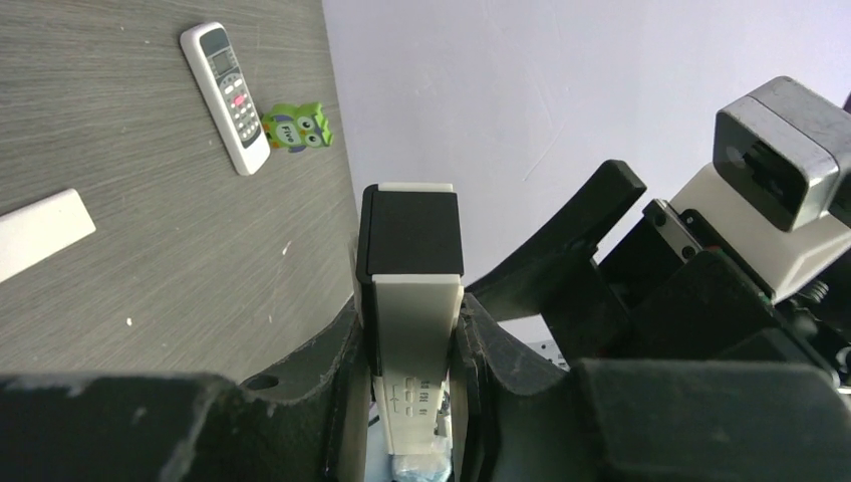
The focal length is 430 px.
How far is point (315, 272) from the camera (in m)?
0.600
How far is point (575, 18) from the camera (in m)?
0.682
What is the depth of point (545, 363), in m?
0.082
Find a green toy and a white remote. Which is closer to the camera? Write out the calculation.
Green toy: pixel (296, 130), depth ≈ 47.8 cm
White remote: pixel (205, 42), depth ≈ 36.5 cm
Depths: 36.5 < 47.8
Closer: white remote
